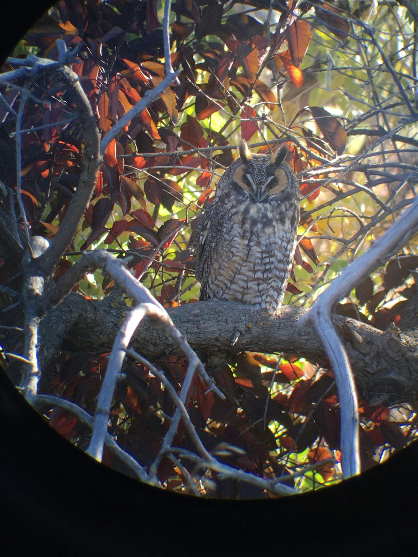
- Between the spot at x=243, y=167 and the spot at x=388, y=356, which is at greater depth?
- That would be the spot at x=243, y=167.
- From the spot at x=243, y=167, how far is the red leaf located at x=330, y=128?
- Close to 15.4cm.
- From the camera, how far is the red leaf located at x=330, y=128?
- Estimated at 74.2cm.
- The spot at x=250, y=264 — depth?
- I'd estimate 82.2cm.
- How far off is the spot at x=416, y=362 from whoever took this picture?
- Approximately 67.0cm.
